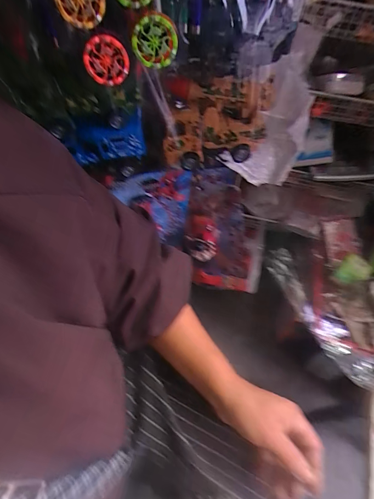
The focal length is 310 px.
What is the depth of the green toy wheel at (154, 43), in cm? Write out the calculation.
Endpoints: (155, 11), (156, 69)
Actual size ≈ 5.3 cm
Size in pixels = √((156 − 155)² + (69 − 11)²) = 58 px
Depth = focal length × actual size ÷ size in pixels = 310 × 5.3 ÷ 58 = 28.3 cm
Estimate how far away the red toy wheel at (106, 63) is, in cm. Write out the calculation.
Endpoints: (106, 33), (106, 86)
Actual size ≈ 5.0 cm
Size in pixels = 86 − 33 = 53 px
Depth = focal length × actual size ÷ size in pixels = 310 × 5.0 ÷ 53 = 29.2 cm
